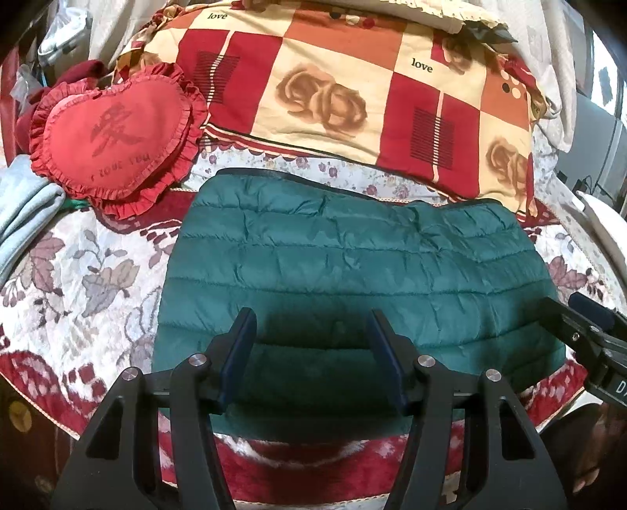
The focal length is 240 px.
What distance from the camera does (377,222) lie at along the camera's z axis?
0.739ft

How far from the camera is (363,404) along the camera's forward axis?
137mm

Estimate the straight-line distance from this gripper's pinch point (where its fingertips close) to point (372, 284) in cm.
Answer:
6.8

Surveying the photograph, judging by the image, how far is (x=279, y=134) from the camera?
0.451 meters

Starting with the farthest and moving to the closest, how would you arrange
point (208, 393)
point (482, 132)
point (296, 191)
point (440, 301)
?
1. point (482, 132)
2. point (296, 191)
3. point (440, 301)
4. point (208, 393)

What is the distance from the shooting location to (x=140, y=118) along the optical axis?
1.143 ft

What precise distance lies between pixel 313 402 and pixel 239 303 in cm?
8.7

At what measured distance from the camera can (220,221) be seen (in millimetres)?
215

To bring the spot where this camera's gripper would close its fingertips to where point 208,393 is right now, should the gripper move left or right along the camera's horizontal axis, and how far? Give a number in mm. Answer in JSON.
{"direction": "left", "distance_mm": 33}

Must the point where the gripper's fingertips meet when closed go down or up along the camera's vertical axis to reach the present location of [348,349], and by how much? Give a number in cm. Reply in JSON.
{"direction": "down", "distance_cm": 2.8}

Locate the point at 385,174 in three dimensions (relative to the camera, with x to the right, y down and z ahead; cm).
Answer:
(16.1, -17.8, 48.3)

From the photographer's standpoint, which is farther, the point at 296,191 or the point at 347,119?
the point at 347,119

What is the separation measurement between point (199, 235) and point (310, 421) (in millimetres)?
180

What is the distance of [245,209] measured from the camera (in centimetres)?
22.7

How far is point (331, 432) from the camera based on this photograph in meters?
0.134

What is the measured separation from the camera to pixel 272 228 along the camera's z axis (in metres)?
0.212

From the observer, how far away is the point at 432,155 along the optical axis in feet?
1.540

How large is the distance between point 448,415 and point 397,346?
0.128ft

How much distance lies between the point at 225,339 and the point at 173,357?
0.288 ft

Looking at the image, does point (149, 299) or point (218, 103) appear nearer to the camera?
point (149, 299)

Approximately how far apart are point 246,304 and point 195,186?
42.0 centimetres

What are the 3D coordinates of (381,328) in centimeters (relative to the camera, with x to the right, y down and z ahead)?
(3.1, 3.1, 10.0)

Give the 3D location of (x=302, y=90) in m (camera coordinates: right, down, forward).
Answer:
(-0.017, -0.358, 0.432)

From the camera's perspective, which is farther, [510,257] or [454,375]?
[510,257]

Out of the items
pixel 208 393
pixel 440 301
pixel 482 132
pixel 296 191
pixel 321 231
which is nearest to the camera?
pixel 208 393

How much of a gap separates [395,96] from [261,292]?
1.712ft

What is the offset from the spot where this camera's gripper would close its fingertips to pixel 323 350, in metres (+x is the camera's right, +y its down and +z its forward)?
(0.009, 0.027, 0.023)
